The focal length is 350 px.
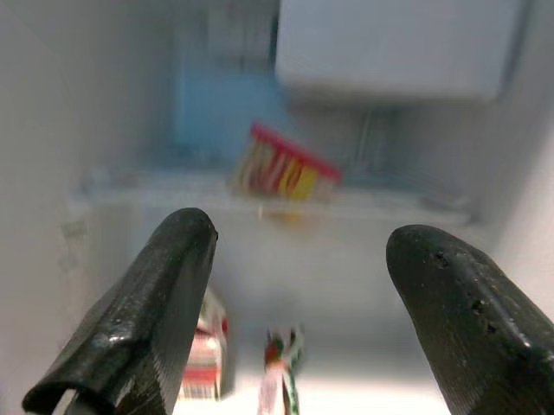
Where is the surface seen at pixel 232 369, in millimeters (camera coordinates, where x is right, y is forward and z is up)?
(-42, 335, -161)

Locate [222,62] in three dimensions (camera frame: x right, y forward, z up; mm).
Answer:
(-69, 455, 183)

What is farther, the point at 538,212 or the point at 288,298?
the point at 288,298

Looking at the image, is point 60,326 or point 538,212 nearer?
point 538,212

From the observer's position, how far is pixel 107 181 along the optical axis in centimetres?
31.4

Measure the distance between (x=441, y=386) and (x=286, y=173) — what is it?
0.232 m

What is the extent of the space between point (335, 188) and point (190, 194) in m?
0.128

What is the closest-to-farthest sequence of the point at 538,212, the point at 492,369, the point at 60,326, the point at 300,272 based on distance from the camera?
the point at 492,369 → the point at 538,212 → the point at 60,326 → the point at 300,272

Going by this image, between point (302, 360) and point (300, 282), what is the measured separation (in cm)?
8.0

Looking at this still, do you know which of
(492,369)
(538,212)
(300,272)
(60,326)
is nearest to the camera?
(492,369)

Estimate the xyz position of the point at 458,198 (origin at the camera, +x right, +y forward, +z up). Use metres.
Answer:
(0.162, 0.308, 0.004)

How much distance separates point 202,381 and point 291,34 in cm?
28.7

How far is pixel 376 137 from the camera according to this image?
483mm

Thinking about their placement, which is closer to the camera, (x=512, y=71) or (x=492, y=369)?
(x=492, y=369)

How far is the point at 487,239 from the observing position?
10.41 inches

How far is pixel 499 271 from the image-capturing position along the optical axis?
0.230ft

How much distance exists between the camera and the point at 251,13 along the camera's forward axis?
0.416m

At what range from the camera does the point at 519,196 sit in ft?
0.774

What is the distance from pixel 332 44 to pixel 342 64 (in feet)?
0.051

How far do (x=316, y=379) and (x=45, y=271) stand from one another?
0.251 metres

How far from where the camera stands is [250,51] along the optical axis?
43.6cm

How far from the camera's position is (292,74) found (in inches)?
10.17

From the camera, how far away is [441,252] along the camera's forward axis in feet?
0.246
